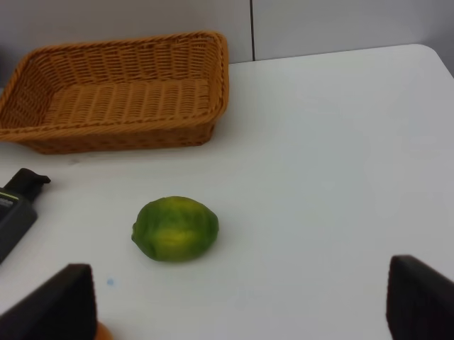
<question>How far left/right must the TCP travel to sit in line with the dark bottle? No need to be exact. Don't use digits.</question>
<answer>twenty-two centimetres to the left</answer>
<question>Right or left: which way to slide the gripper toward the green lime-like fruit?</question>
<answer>left</answer>
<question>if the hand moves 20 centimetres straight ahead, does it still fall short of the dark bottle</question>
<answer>yes</answer>
